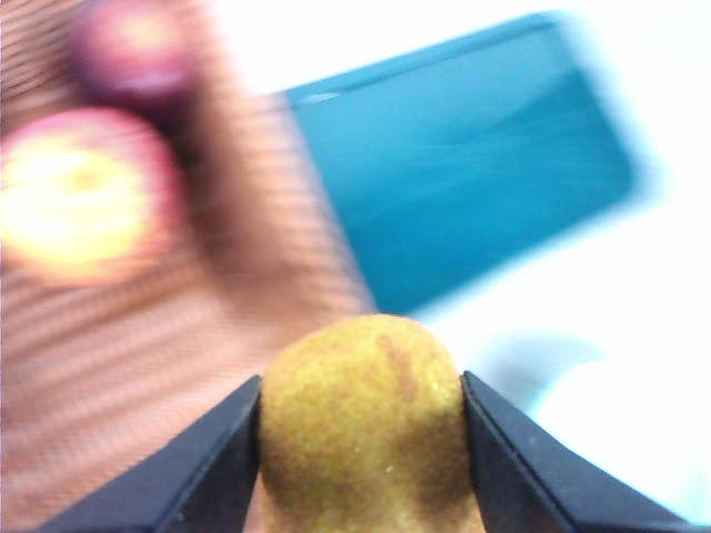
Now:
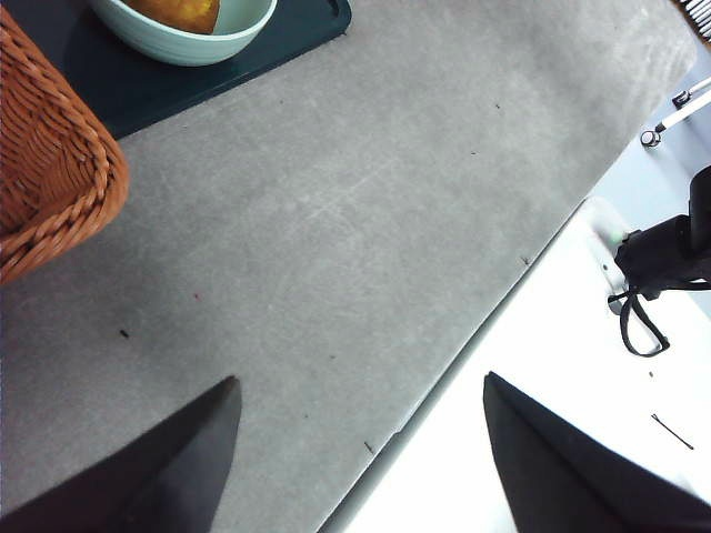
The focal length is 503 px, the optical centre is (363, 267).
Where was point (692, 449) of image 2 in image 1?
out of view
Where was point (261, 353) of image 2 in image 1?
out of view
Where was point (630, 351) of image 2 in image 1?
out of view
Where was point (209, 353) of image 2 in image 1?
out of view
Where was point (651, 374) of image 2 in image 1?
out of view
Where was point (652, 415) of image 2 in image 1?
out of view
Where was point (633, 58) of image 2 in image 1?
out of view
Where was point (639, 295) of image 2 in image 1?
out of view
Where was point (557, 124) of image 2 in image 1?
out of view
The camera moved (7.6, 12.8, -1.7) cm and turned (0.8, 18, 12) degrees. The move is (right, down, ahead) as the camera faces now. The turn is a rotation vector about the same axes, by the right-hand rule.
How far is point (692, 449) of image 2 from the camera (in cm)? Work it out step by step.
Match in image 1: out of view, so can't triangulate
Estimated depth ≈ 45.6 cm
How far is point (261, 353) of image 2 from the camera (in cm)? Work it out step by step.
Match in image 1: out of view, so can't triangulate
Estimated depth ≈ 30.3 cm
